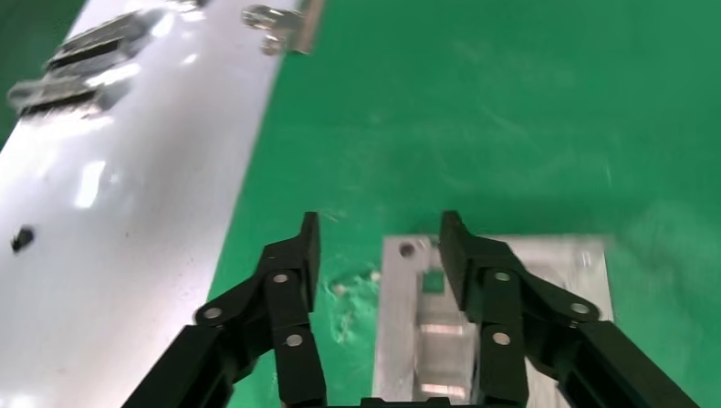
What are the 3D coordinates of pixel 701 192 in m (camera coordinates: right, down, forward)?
(0.179, -0.006, 0.210)

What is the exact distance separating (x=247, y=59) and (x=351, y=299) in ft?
1.24

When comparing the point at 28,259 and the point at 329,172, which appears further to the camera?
the point at 28,259

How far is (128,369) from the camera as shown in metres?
0.35

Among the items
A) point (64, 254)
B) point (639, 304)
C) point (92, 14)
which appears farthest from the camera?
point (92, 14)

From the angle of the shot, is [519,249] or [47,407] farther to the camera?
[47,407]

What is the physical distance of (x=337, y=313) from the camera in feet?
0.73

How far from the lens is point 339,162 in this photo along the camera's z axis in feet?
0.87

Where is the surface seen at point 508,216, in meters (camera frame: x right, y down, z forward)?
(0.084, 0.007, 0.225)

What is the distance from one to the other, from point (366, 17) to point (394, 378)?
0.868 ft

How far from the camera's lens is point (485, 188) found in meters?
0.23

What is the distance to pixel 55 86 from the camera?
0.53 meters

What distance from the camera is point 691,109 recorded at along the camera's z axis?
23.0 centimetres

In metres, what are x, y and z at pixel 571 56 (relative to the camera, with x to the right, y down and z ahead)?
(0.138, -0.097, 0.263)

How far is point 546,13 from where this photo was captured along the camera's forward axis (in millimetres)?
283

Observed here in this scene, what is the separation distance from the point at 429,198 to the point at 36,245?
1.497ft

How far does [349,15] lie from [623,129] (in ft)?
0.71

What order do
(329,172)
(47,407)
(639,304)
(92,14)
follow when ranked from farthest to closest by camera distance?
1. (92,14)
2. (47,407)
3. (329,172)
4. (639,304)

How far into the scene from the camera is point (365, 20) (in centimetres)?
31.7

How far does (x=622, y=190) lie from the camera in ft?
0.72

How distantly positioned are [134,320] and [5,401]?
146 millimetres

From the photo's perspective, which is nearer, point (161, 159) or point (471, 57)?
point (471, 57)

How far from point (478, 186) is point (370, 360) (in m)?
0.12
